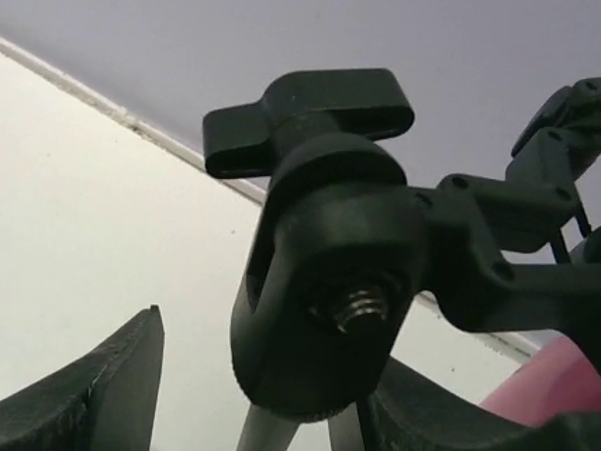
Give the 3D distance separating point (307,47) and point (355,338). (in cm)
~34.4 centimeters

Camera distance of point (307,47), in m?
~0.389 meters

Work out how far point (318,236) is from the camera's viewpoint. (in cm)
~6.4 centimeters

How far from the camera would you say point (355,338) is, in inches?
~2.9 inches

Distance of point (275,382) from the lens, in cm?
~7.8 centimeters

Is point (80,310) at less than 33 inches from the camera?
yes

